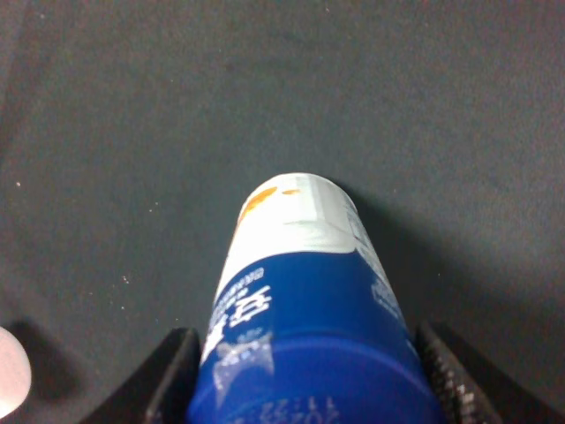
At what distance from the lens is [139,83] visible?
0.215m

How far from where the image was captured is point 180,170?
22.4 centimetres

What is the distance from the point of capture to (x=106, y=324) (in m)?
0.245

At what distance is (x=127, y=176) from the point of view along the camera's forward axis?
0.226 meters

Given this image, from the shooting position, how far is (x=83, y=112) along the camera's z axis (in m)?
0.219

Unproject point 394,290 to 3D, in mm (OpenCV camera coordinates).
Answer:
(50, 33, 236)

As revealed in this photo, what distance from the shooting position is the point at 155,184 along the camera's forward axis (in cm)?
22.6

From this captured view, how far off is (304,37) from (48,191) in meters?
0.125

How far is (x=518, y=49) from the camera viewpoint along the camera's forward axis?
209 millimetres

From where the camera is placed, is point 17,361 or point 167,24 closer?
point 167,24

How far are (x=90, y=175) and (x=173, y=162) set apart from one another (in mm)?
36

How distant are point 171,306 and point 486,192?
0.146 meters

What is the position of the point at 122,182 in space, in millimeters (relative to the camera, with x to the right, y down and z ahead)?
(-67, -14, 226)

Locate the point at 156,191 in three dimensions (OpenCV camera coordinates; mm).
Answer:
(-53, -10, 227)

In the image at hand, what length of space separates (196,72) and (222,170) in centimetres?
4.1

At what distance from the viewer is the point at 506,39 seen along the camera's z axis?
0.208 m

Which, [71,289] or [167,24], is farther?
[71,289]

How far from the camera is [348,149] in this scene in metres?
0.220

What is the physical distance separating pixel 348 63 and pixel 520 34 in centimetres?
6.7

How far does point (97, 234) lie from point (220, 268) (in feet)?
0.181
